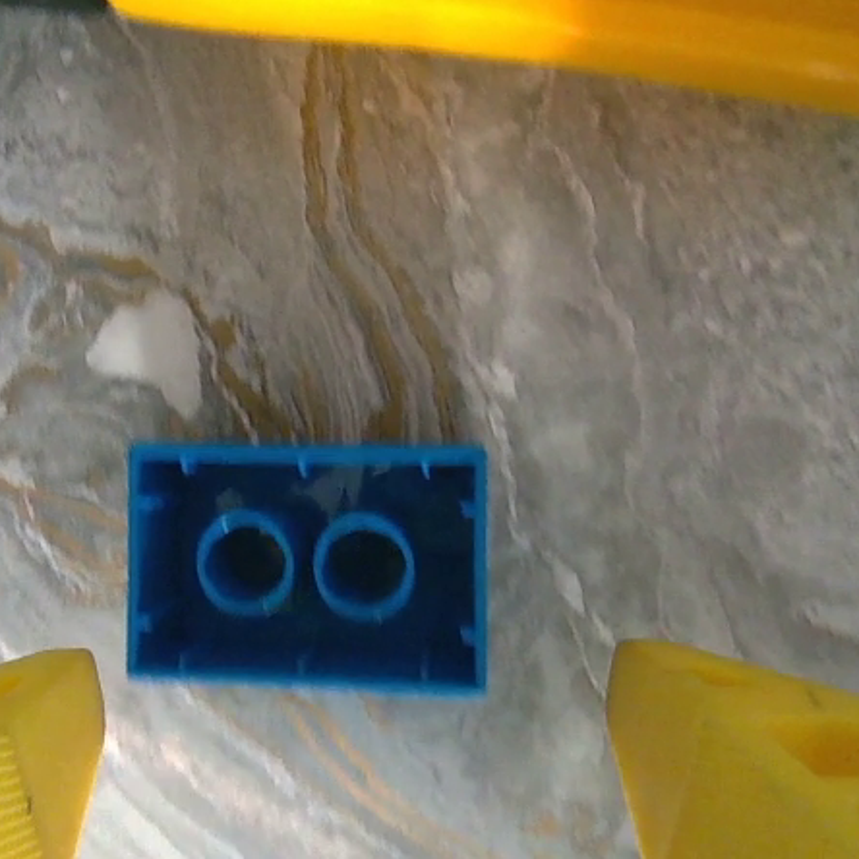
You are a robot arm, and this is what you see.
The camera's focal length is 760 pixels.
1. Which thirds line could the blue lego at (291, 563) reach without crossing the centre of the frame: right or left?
Left.
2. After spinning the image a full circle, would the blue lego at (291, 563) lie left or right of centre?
Left.
